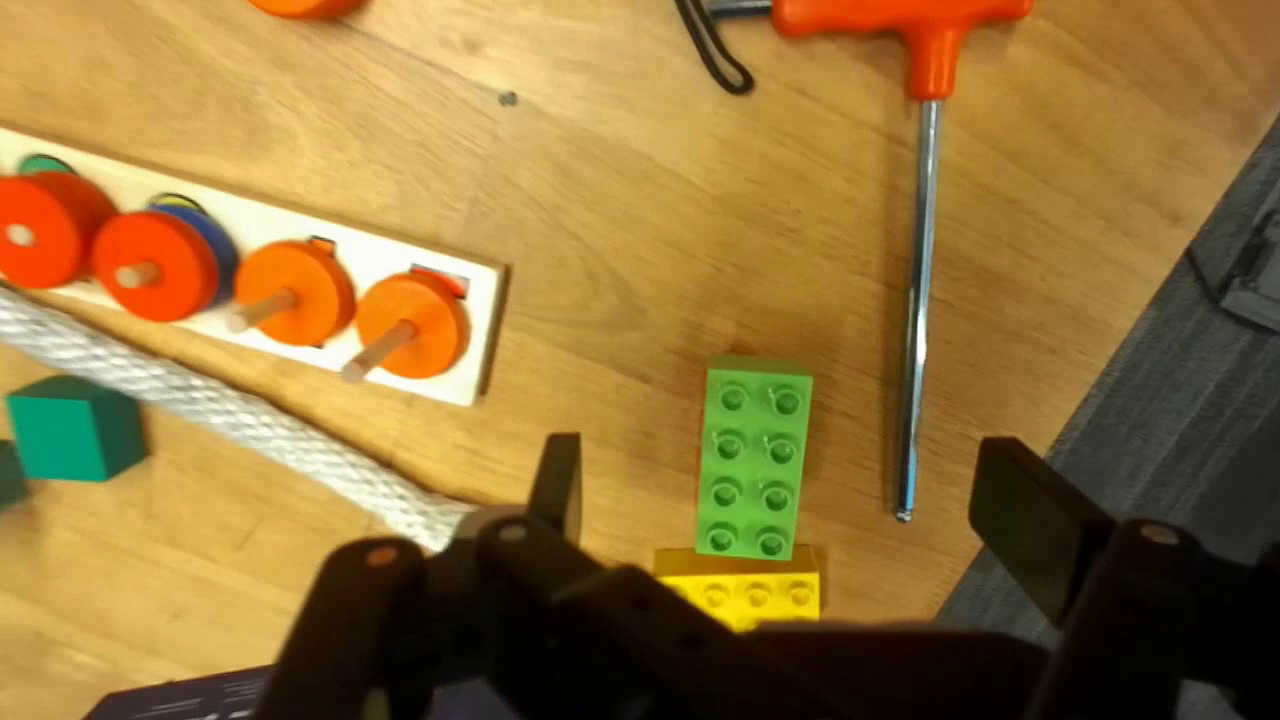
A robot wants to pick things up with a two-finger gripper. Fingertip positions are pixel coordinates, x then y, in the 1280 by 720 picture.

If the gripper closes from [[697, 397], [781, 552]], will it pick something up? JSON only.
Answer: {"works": false, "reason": "finger_hits_object"}

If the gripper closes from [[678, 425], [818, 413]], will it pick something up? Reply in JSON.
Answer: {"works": true}

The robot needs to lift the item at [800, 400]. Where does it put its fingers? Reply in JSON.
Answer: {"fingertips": [[668, 432], [823, 440]]}

